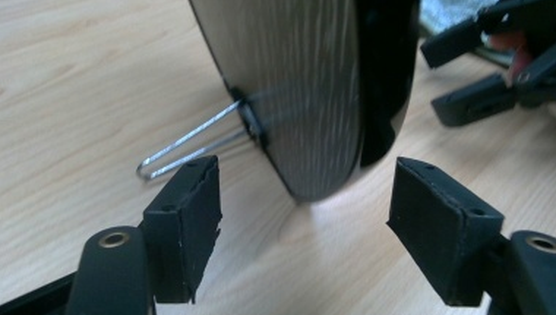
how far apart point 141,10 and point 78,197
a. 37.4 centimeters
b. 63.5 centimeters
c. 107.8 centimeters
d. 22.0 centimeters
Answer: d. 22.0 centimeters
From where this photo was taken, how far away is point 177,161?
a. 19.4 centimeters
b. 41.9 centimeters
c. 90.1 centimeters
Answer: a. 19.4 centimeters
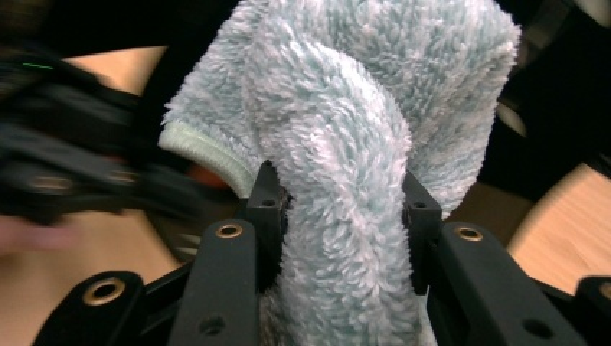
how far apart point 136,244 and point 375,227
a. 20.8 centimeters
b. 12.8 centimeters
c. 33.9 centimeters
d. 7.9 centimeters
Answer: a. 20.8 centimeters
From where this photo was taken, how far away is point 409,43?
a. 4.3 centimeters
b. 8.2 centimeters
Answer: b. 8.2 centimeters
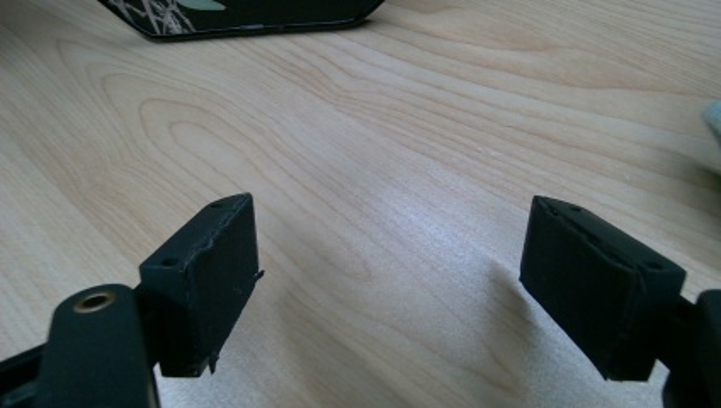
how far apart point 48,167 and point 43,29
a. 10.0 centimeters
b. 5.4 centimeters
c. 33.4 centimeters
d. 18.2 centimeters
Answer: a. 10.0 centimeters
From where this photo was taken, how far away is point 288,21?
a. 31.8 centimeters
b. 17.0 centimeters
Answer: b. 17.0 centimeters
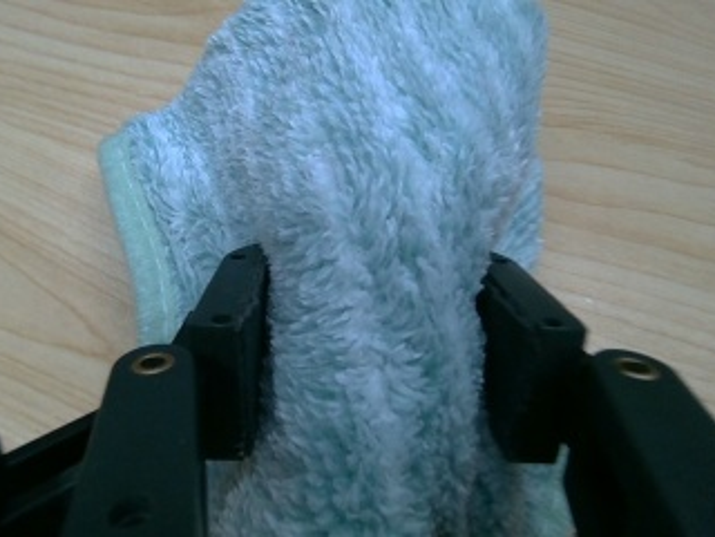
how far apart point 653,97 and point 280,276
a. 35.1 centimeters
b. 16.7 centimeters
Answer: b. 16.7 centimeters
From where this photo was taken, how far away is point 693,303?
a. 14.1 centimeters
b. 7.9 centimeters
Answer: a. 14.1 centimeters
